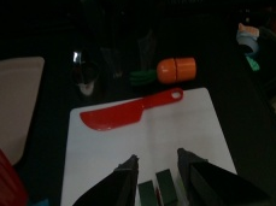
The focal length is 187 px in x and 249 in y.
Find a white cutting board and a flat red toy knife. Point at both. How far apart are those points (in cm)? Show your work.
White cutting board: at (104, 157), depth ≈ 29.3 cm
Flat red toy knife: at (127, 111), depth ≈ 33.1 cm
Offset in the image plane ≈ 6.5 cm
Depth offset = 33.1 − 29.3 = 3.8 cm
Straight-line distance = √(offset in the image plane² + depth offset²) = √(6.5² + 3.8²) = 7.5 cm
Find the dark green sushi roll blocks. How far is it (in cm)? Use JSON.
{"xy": [148, 200], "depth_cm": 22.3}
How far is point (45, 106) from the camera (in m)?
0.347
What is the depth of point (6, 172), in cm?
19.9
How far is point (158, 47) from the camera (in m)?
0.417
